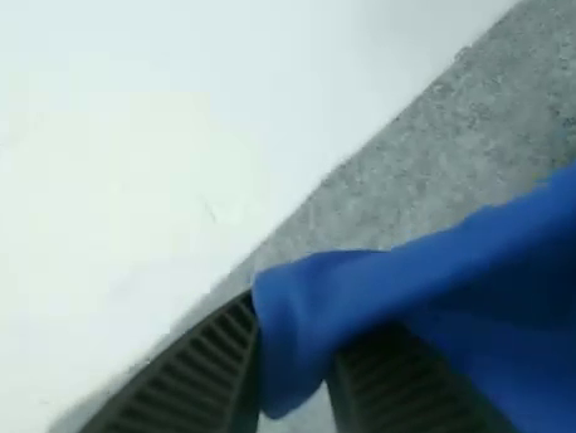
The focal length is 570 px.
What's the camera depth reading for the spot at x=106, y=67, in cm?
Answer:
About 28.9 cm from the camera.
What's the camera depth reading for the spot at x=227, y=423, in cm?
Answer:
About 9.1 cm from the camera.
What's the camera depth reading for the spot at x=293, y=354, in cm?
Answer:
About 11.8 cm from the camera.
